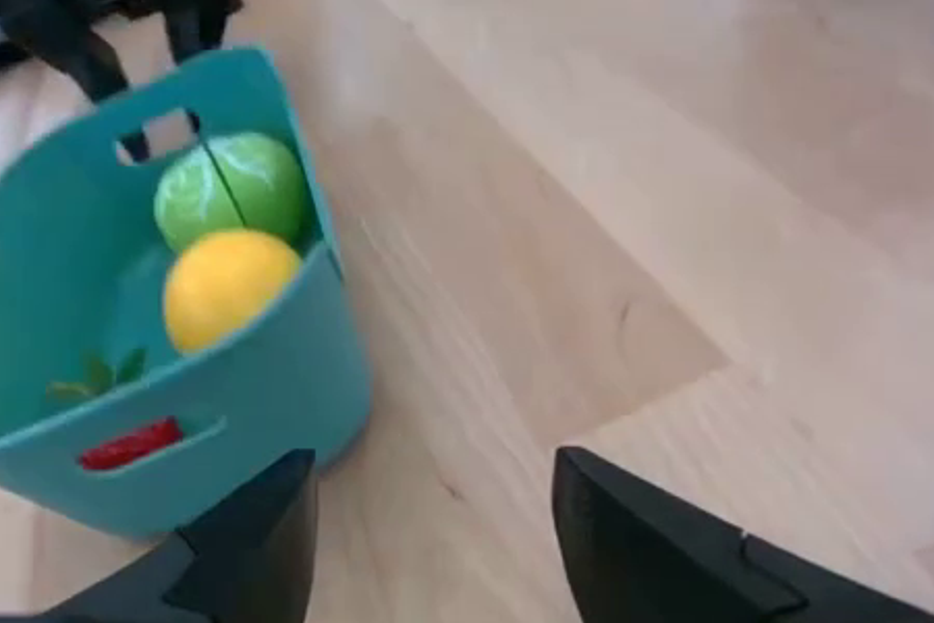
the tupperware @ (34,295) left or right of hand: left
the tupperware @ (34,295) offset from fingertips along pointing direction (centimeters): 10.8
